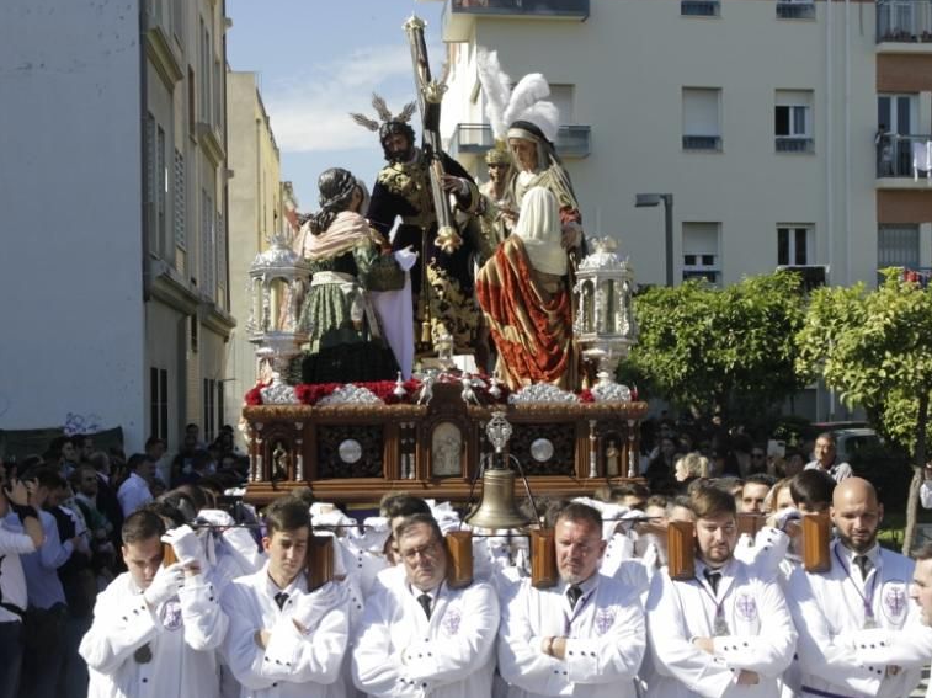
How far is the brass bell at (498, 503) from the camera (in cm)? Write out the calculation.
Edges: (497, 468), (497, 531)
Actual size ≈ 29.0 cm
Apparent size = 531 − 468 = 63 px
Focal length ≈ 1430 px
Depth = focal length × actual size ÷ apparent size = 1430 × 29.0 ÷ 63 = 658.3 cm
